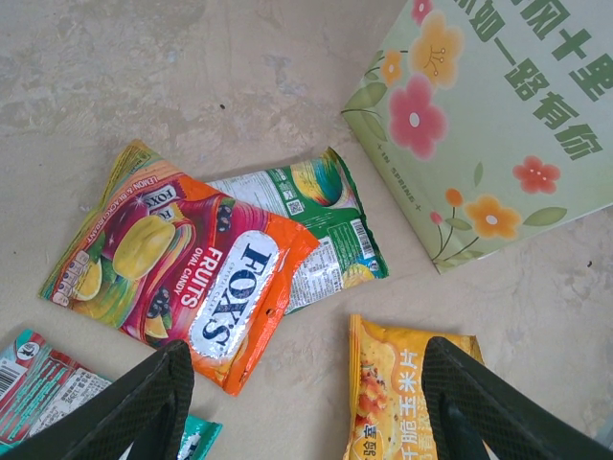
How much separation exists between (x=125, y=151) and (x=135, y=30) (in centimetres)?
17.4

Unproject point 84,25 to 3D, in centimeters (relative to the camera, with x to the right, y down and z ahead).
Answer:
(-21.1, -19.6, 35.8)

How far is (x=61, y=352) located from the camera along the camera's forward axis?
0.259m

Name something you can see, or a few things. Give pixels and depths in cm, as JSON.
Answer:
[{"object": "green packet", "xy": [326, 220], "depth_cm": 32.1}, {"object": "yellow-orange chips packet", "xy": [402, 393], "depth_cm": 30.4}, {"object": "teal packet", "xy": [43, 383], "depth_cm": 23.0}]

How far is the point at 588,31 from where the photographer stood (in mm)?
193

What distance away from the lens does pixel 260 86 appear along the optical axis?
0.397 m

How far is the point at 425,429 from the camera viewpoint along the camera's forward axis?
0.982 ft

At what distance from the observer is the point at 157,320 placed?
0.856 ft

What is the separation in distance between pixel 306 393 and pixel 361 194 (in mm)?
198

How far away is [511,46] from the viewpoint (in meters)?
0.228

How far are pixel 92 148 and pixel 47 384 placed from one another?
0.189 m

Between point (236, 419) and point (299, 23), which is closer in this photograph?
point (236, 419)

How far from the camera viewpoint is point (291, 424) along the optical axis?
0.946 feet

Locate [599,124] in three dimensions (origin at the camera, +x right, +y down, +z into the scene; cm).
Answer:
(16.6, -5.8, 20.7)

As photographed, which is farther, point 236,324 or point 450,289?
point 450,289

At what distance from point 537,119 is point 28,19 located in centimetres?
43.4

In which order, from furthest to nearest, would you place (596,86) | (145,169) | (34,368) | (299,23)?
(299,23)
(145,169)
(34,368)
(596,86)

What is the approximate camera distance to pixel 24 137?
0.996 ft
